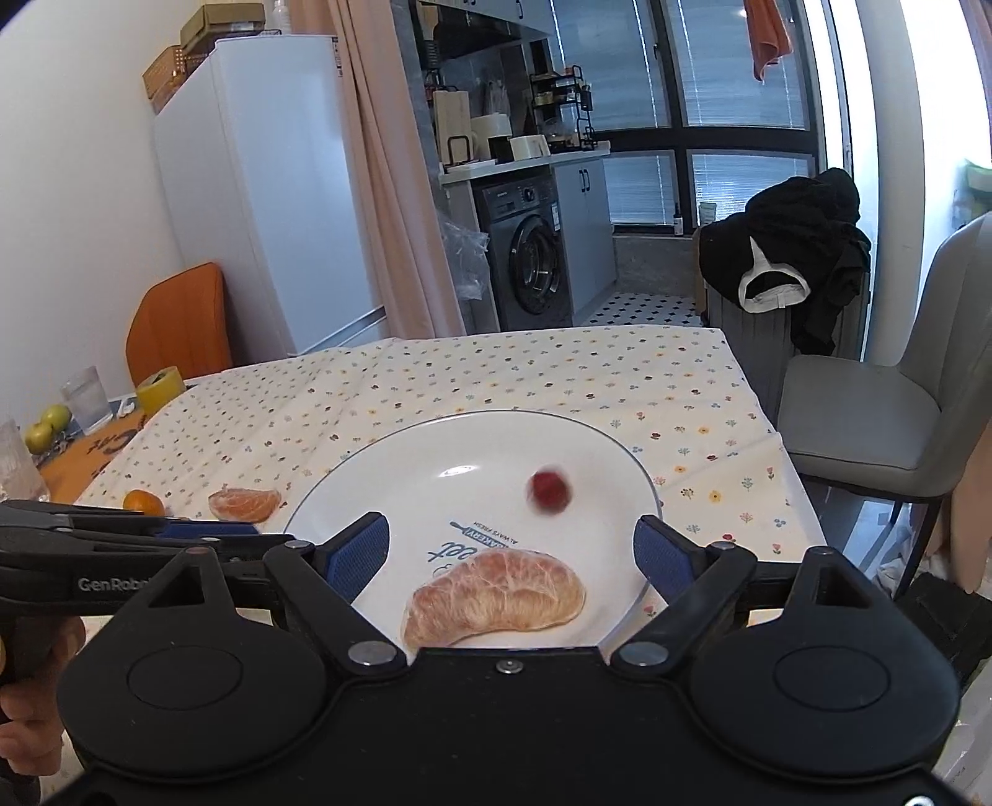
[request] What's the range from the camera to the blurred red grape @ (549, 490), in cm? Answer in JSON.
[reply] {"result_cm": 27.2}
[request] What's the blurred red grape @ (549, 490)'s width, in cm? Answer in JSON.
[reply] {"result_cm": 2.6}
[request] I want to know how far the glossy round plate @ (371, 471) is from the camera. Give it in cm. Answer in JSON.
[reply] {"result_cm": 29.3}
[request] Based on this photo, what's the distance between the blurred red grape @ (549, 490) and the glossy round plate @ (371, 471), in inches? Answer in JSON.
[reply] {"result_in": 4.6}
